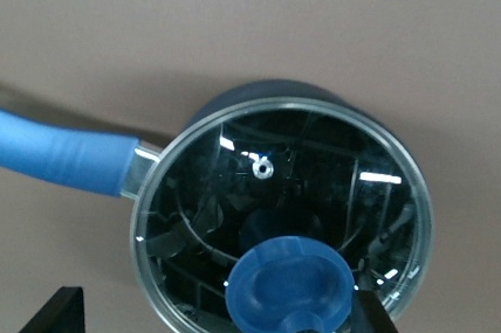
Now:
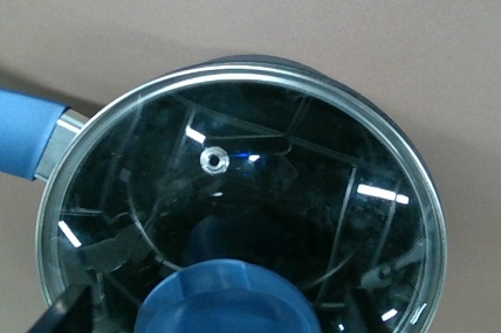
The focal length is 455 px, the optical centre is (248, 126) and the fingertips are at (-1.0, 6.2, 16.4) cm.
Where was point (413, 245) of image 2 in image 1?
[402, 211]
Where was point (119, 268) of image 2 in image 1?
[177, 254]
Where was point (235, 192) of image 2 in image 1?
[274, 189]
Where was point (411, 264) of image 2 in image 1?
[402, 227]
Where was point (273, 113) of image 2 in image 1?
[293, 127]
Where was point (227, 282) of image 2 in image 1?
[288, 251]
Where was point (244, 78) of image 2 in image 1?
[274, 104]
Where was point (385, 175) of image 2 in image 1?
[382, 164]
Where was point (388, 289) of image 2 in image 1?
[388, 252]
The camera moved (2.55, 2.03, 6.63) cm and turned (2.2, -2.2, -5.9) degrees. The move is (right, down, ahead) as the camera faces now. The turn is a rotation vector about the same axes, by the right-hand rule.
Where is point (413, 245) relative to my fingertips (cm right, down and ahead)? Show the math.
Same point in image 1: (402, 211)
Lens distortion: small
With the camera's turn undone = (402, 211) rotated by (-2.2, 2.2, 5.9) degrees = (412, 247)
Parallax in y = 247 - 245 = 2 px, too small to triangulate
Estimated depth ~ 19.0 cm
Right of the camera = (x - centre x) * depth / focal length = (413 - 248) * 19.0 / 455 = 6.9 cm
Down from the camera = (y - centre y) * depth / focal length = (245 - 126) * 19.0 / 455 = 5.0 cm
From the fingertips = (right, down, depth) - fingertips = (6.9, 5.0, 19.0) - (-1.0, 6.2, 16.4) = (7.9, -1.2, 2.6) cm
Between the fingers? no
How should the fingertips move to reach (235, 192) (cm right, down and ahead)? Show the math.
Same point in image 1: (274, 189)
Lens distortion: small
With the camera's turn undone = (274, 189) rotated by (-2.2, 2.2, 5.9) degrees = (284, 210)
Parallax in x = 284 - 235 = 49 px
Pixels from centre = 284 - 248 = 36 px
Depth = (focal length * move right - pixels from centre * move ahead) / parallax = (455 * 2.55 - 36 * 6.63) / 49 = (1160.25 - 238.68) / 49 = 921.57 / 49 = 18.8 cm
Right of the camera = (x - centre x) * depth / focal length = (235 - 248) * 18.8 / 455 = -0.5 cm
Down from the camera = (y - centre y) * depth / focal length = (192 - 126) * 18.8 / 455 = 2.7 cm
From the fingertips = (right, down, depth) - fingertips = (-0.5, 2.7, 18.8) - (-1.0, 6.2, 16.4) = (0.5, -3.5, 2.4) cm
Between the fingers? no
